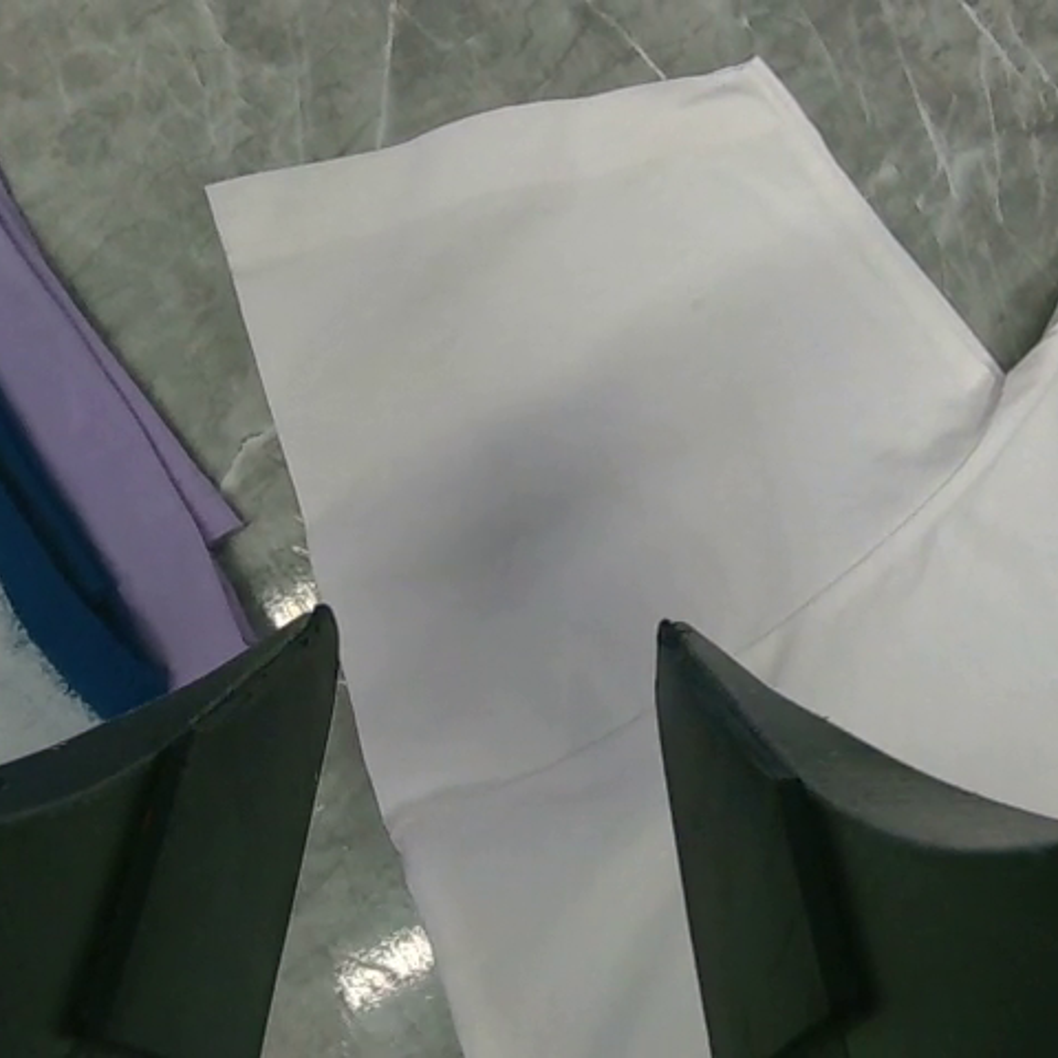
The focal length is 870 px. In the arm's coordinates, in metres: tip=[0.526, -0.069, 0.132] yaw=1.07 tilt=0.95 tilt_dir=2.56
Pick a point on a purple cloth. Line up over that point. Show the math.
Purple cloth: pixel (47, 419)
Spot straight below the gripper: (467, 615)
Offset right in the image: about -0.117 m
Offset up in the image: about 0.052 m
Image right, in the arm's axes = (cos(yaw), sin(yaw)) = (cos(1.07), sin(1.07)) = (0.480, 0.877)
Image up, in the arm's axes = (-sin(yaw), cos(yaw)) = (-0.877, 0.480)
Move = offset right * image right + offset up * image up = -0.117 * (0.480, 0.877) + 0.052 * (-0.877, 0.480) = (-0.102, -0.078) m
New position = tip + move = (0.526, -0.069) + (-0.102, -0.078) = (0.424, -0.147) m
Distance to move = sqrt((-0.102)^2 + (-0.078)^2) = 0.128 m
Lined up before the move (within 0.02 m)? 0.128 >= 0.02, so no
